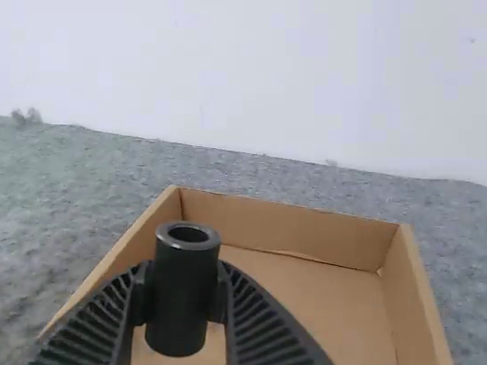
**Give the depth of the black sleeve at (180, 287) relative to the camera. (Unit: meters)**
I'd say 0.108 m.

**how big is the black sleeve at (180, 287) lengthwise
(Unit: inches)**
Around 1.5 in, longest side.

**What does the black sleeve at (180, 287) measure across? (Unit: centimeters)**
Roughly 1.8 cm.

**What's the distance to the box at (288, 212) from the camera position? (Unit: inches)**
It's about 10.4 in away.

